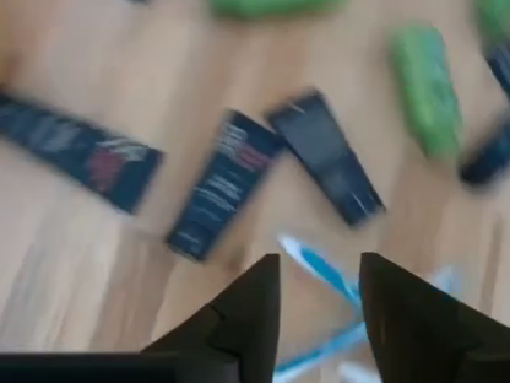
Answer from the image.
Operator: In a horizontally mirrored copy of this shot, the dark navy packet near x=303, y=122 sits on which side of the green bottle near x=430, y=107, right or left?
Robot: right
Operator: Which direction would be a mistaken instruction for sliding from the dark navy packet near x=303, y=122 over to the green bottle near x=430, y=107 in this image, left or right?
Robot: left
